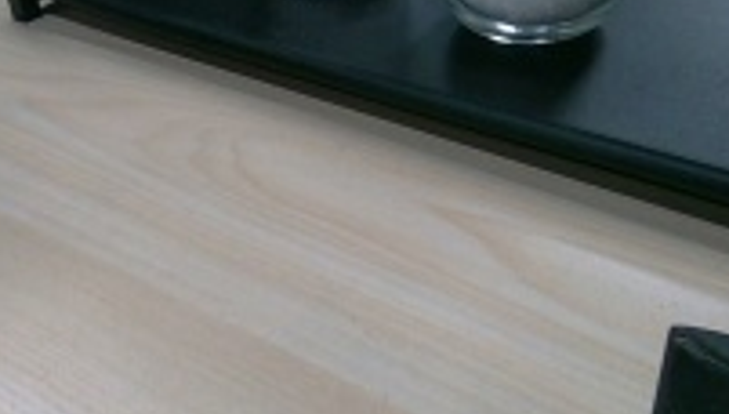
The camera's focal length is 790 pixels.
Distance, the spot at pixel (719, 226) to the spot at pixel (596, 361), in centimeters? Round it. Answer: 6 centimeters.
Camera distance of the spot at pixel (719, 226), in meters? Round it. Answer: 0.23 meters.
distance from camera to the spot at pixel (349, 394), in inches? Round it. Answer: 7 inches.
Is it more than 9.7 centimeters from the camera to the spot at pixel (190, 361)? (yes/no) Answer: Yes.
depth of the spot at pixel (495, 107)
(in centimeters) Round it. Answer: 25 centimeters.
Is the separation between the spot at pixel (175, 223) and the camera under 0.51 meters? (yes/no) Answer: Yes.
